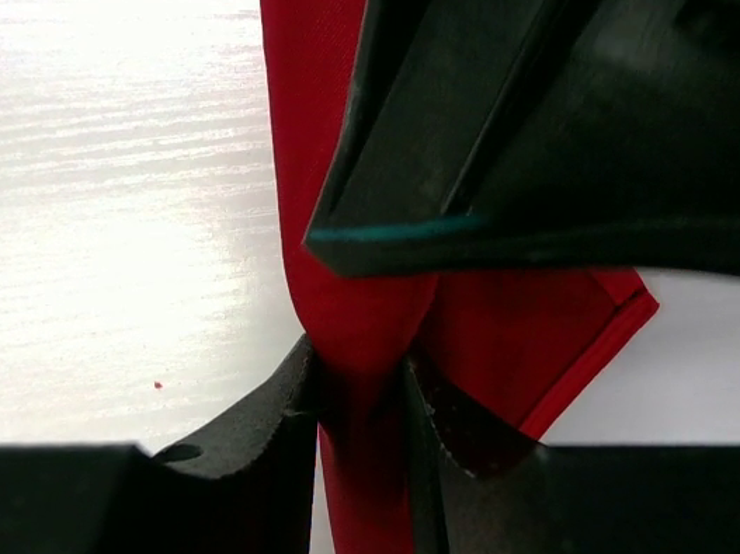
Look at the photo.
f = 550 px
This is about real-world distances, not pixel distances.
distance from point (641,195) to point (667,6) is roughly 23 millimetres
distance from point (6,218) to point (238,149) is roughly 62 millimetres
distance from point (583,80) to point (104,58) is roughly 116 millimetres
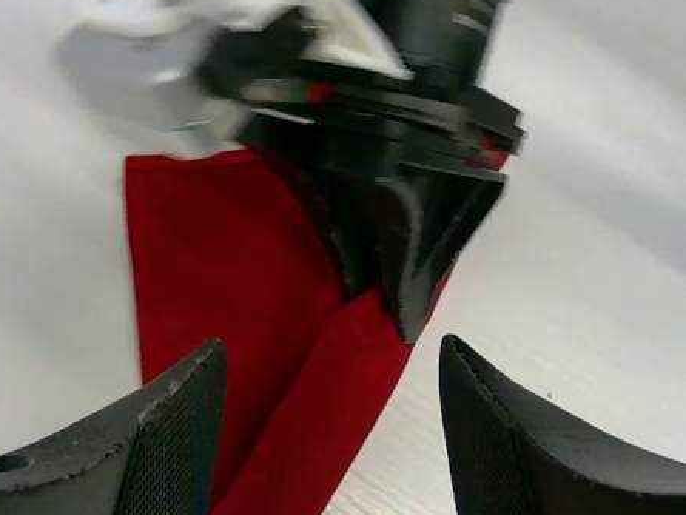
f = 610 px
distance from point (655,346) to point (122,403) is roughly 294 millimetres
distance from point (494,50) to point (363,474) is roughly 291 millimetres
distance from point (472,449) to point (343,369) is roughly 134 millimetres
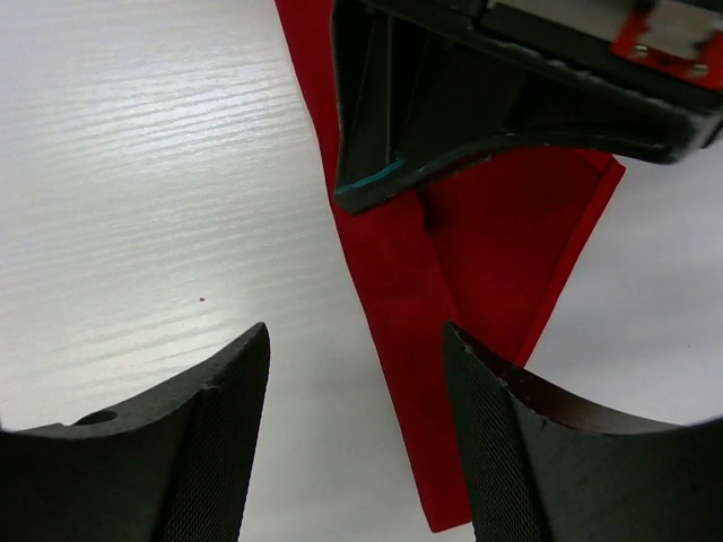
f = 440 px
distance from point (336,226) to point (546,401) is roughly 129 millimetres
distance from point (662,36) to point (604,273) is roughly 159 millimetres
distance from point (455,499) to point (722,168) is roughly 207 millimetres
